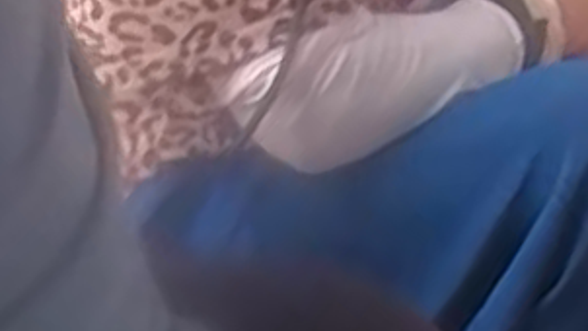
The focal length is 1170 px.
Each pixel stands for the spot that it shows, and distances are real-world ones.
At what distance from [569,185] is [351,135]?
11.3 centimetres

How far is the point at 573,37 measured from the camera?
738 millimetres

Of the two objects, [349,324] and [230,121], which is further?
[230,121]

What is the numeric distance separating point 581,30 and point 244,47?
270mm

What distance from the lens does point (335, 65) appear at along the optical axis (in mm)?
578

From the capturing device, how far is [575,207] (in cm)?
55.6

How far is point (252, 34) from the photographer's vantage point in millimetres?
567

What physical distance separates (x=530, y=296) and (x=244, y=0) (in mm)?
207

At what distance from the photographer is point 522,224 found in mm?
586

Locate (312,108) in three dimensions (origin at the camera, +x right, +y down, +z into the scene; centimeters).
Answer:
(0.9, -2.9, 58.2)

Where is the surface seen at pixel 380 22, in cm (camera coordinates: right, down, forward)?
(4.4, -7.3, 59.6)

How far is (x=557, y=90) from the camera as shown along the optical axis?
1.870ft

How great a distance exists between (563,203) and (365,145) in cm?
10.7

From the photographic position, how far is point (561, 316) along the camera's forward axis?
1.921 feet

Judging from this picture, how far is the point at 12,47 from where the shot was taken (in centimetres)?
22.8

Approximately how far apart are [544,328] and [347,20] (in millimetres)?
185

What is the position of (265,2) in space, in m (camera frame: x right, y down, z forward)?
(-0.014, -0.078, 0.564)

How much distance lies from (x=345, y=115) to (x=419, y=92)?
4.4 centimetres

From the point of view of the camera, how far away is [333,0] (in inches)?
22.86
